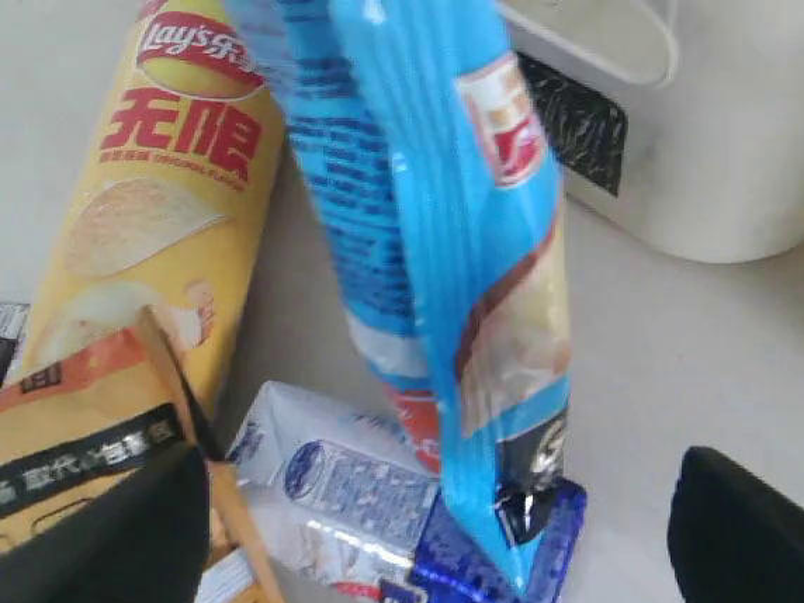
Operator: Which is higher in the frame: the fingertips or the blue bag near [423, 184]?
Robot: the blue bag near [423, 184]
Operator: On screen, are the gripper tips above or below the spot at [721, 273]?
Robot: below
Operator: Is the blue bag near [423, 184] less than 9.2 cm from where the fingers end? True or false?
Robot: true
